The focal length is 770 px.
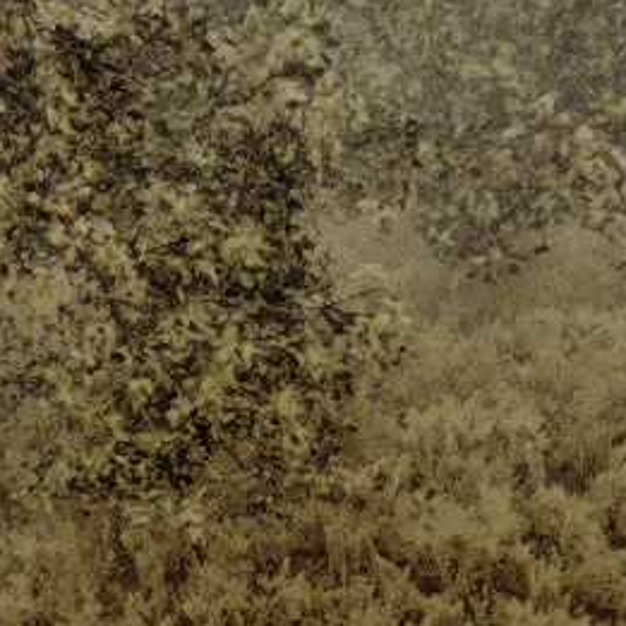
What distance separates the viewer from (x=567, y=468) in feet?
20.8

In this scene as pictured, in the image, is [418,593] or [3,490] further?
[3,490]

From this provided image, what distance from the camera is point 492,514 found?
4.83 meters

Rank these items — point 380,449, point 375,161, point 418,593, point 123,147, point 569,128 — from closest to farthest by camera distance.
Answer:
point 123,147 → point 418,593 → point 380,449 → point 569,128 → point 375,161

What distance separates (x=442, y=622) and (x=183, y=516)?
1.85m

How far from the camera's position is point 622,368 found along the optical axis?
7239 millimetres

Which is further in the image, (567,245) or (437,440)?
(567,245)

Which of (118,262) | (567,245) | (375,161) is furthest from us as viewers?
(567,245)

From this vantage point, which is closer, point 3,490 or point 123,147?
point 123,147

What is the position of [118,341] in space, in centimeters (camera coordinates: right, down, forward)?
(-114, 18, 440)

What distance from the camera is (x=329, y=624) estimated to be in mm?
4394

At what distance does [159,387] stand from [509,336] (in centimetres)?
441

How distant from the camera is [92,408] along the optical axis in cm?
385

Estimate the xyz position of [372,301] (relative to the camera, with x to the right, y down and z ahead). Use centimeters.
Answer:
(57, -6, 847)

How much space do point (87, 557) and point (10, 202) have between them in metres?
2.90

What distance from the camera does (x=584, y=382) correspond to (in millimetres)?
6396

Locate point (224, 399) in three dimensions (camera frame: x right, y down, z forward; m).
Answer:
(-0.46, 0.45, 3.82)

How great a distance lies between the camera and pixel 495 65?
7.45m

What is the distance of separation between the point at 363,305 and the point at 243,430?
3526 mm

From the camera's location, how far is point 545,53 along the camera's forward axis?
7.25m

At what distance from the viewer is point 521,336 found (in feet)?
25.9

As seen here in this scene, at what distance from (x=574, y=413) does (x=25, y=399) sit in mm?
4675

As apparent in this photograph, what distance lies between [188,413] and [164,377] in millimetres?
468
